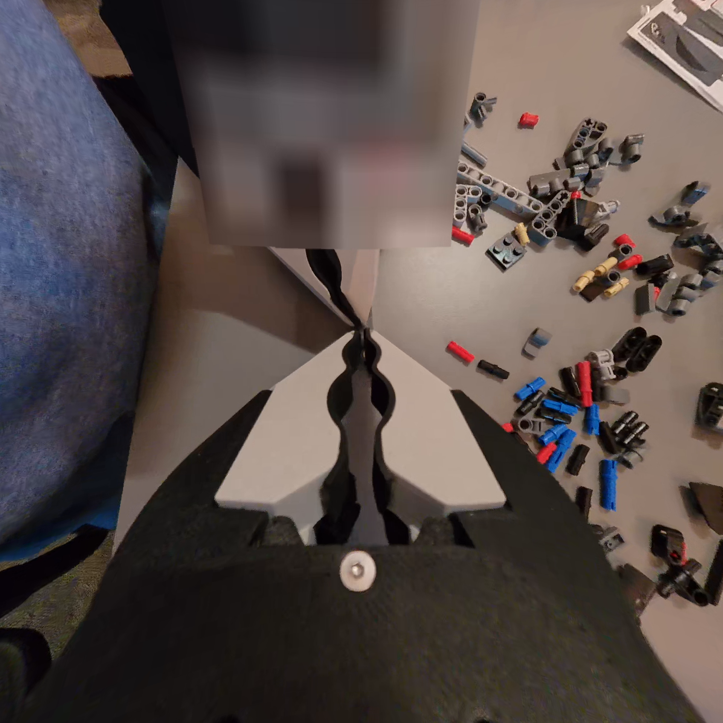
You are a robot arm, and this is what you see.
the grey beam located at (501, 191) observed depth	17.6 centimeters.
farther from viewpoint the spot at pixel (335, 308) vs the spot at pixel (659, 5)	The spot at pixel (659, 5).
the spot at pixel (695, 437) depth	15.8 centimeters.
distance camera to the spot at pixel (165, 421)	16.4 centimeters.
